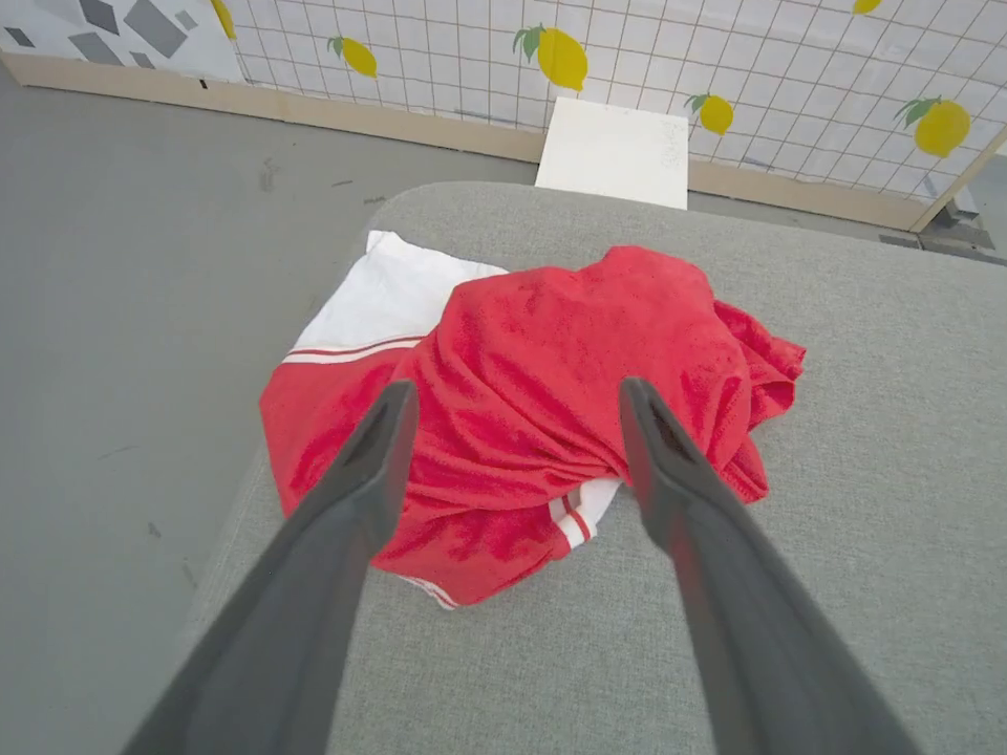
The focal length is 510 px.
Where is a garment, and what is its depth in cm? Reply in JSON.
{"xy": [516, 347], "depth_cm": 27.3}
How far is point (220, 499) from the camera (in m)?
0.640
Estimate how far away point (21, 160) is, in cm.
93.1
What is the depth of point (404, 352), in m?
0.303
